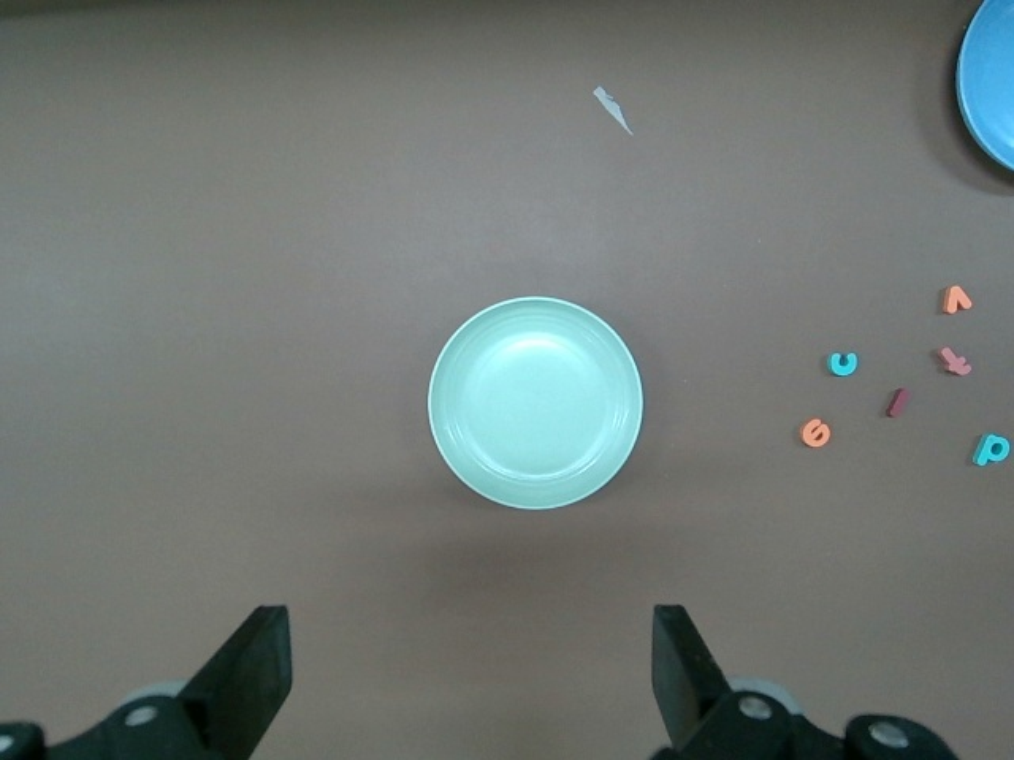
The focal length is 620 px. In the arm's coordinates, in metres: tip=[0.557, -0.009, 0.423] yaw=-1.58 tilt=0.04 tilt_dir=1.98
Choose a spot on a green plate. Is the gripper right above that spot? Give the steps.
Green plate: at (536, 402)
Where the gripper would land: (519, 405)
Error right in the image ≈ 0.016 m
Error up in the image ≈ 0.003 m
Image right, in the arm's axes = (cos(yaw), sin(yaw)) = (cos(-1.58), sin(-1.58)) = (-0.009, -1.000)
Image up, in the arm's axes = (-sin(yaw), cos(yaw)) = (1.000, -0.009)
Move = error right · image right + error up · image up = 0.016 · (-0.009, -1.000) + 0.003 · (1.000, -0.009) = (0.003, -0.016) m
New position = tip + move = (0.557, -0.009) + (0.003, -0.016) = (0.560, -0.025) m
Length of the move = √(0.003² + (-0.016)²) = 0.016 m
Lined up (within 0.02 m)? 0.016 < 0.02, so yes
